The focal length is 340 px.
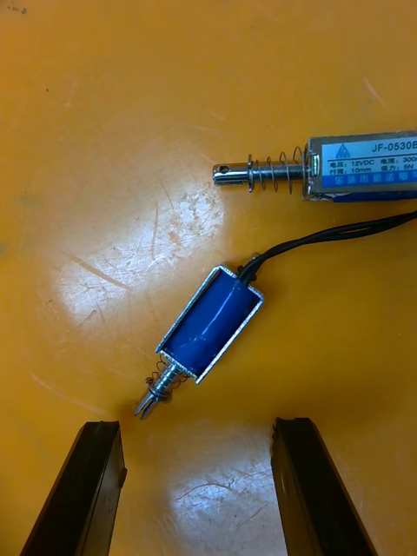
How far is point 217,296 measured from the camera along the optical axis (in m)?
0.09

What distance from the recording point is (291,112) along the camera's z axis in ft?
0.30

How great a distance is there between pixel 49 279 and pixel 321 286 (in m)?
0.08

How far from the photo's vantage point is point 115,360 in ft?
0.36

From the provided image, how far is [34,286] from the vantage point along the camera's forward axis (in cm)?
11.1

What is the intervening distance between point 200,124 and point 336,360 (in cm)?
7.8

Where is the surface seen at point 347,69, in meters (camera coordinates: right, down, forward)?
(0.039, -0.053, 0.089)

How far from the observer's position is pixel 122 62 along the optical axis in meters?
0.10

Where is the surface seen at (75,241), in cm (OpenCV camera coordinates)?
(-3.9, -0.9, 10.7)

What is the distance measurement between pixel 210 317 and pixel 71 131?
0.230 feet

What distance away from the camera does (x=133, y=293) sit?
0.348 ft

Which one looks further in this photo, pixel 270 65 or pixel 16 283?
pixel 16 283

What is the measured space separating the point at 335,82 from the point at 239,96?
26 mm

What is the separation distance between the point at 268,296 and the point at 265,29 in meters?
0.07

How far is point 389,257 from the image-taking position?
0.09m

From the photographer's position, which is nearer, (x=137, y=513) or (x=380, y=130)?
(x=380, y=130)

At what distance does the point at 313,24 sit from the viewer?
0.09 m

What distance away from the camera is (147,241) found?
10.4 cm

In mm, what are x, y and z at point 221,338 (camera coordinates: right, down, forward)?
(6, 18, 91)

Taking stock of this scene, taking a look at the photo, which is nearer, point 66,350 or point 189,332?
point 189,332
